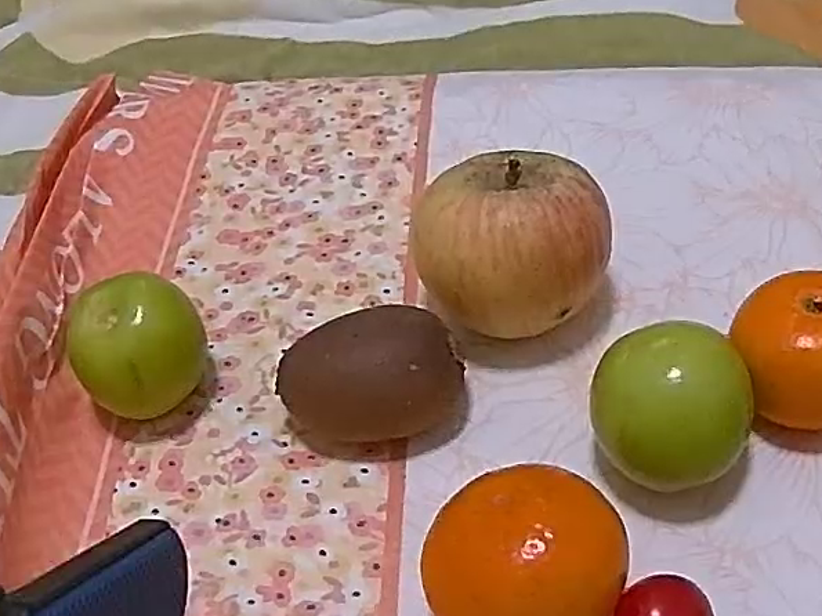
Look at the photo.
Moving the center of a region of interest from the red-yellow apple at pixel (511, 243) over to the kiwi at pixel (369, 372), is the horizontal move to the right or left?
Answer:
Left.
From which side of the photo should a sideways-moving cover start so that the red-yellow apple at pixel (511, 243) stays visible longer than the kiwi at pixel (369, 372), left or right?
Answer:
Left.
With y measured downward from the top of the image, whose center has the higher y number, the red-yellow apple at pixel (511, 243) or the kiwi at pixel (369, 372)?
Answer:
The kiwi.
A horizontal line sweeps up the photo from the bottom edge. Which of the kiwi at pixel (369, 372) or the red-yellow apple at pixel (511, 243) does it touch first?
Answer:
The kiwi.
